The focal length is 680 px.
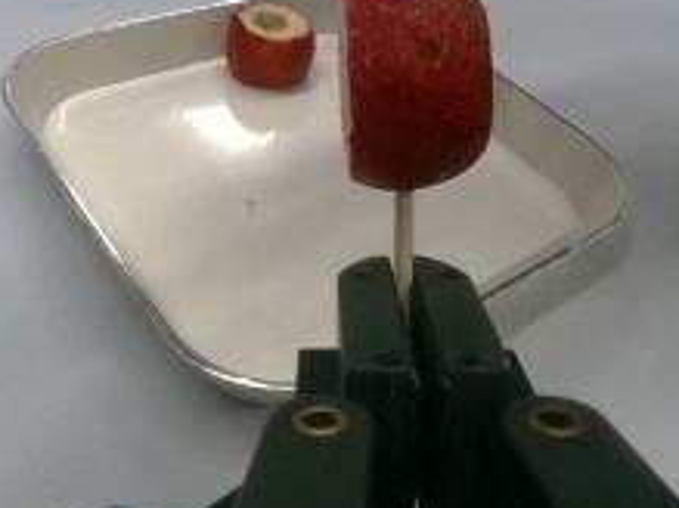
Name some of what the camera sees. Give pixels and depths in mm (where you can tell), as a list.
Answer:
- tray [184,196]: 196 mm
- thin wooden skewer [404,236]

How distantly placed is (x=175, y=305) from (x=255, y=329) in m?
0.021

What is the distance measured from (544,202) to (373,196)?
0.188 feet

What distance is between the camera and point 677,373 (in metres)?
0.181

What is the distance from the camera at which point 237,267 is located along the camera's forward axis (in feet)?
0.590

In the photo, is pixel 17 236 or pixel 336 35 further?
pixel 336 35

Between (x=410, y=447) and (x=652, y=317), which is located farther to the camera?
(x=652, y=317)

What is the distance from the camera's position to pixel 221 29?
0.246 m

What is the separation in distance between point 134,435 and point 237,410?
2.3 centimetres

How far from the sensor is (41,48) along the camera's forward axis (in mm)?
208

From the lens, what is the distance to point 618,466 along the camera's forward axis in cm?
6.1

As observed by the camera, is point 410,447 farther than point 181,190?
No

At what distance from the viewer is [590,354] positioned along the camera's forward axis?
7.12 inches

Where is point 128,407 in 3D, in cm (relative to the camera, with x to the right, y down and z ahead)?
(-4.7, 3.4, 14.9)

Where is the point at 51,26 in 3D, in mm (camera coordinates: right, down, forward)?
(-108, -85, 252)

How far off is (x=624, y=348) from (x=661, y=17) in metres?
0.231

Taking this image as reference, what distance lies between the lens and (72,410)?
0.146 m

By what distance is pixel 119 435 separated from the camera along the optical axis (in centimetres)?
14.4
